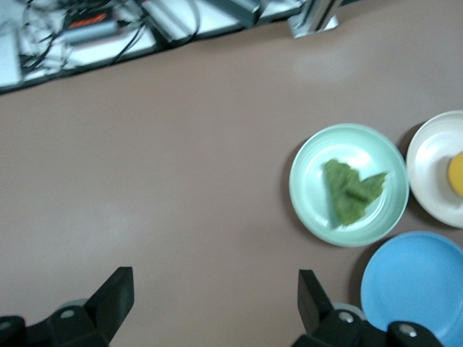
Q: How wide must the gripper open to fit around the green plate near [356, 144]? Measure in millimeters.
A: ~200 mm
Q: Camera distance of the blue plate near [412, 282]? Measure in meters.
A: ~0.46 m
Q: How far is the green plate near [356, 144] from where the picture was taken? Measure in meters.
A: ~0.49 m
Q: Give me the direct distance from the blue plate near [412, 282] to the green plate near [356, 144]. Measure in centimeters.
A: ~25 cm
